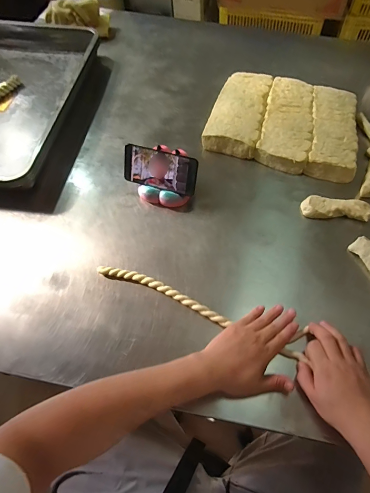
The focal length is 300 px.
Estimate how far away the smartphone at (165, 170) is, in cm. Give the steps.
Edge pixels: (124, 163), (196, 178)
True size across the view ≈ 15.4 cm
Apparent size = √((196 − 124)² + (178 − 163)²) = 74 px
Distance = focal length × true size / apparent size = 300 × 15.4 / 74 = 62.4 cm
